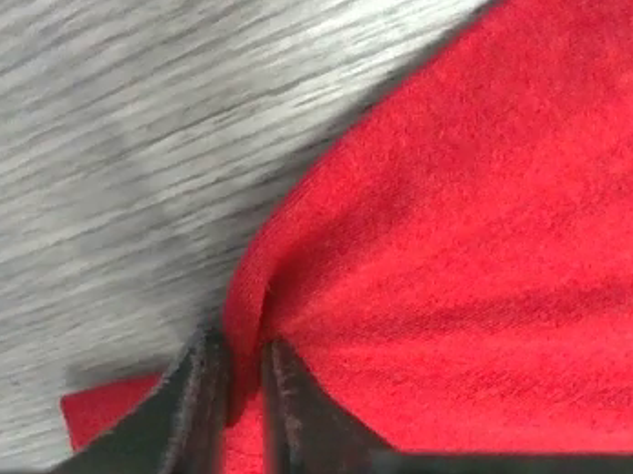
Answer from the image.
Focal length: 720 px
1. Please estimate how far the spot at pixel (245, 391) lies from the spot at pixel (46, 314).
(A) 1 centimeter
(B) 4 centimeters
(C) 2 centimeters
(B)
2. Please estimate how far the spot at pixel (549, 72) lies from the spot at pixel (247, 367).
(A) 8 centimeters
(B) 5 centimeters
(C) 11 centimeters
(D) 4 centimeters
(A)
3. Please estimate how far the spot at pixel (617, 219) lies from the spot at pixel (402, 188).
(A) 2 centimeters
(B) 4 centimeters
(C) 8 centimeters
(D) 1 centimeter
(B)
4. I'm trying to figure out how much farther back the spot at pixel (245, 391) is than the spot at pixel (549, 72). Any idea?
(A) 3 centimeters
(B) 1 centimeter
(A)
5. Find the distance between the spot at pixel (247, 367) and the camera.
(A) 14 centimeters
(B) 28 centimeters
(A)
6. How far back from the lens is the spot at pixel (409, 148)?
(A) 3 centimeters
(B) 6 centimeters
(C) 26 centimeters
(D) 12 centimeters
(D)
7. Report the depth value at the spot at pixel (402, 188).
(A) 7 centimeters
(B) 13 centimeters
(B)
